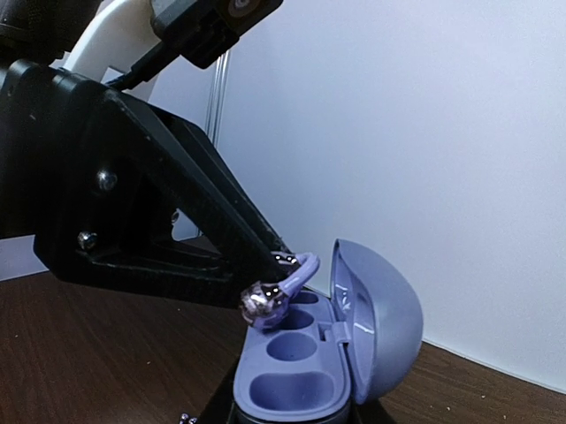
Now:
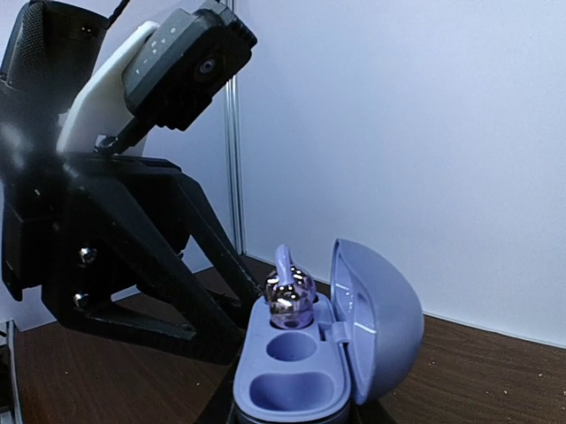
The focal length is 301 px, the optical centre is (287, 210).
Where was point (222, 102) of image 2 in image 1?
[210, 79]
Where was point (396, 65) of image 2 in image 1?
[391, 77]
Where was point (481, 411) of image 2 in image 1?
[422, 423]
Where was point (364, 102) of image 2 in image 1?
[352, 107]
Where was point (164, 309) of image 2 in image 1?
hidden
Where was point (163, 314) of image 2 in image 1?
hidden
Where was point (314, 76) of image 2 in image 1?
[307, 71]
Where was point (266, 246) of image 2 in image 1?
hidden
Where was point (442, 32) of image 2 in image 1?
[443, 54]
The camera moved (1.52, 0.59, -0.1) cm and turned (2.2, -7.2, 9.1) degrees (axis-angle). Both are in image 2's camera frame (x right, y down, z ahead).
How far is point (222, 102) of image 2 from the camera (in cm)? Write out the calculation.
Same point in image 1: (210, 79)
Lens distortion: too large to triangulate
Estimated depth: about 86.3 cm
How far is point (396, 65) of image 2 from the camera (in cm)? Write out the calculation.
Same point in image 1: (391, 77)
Lens distortion: too large to triangulate
Estimated depth: about 53.7 cm
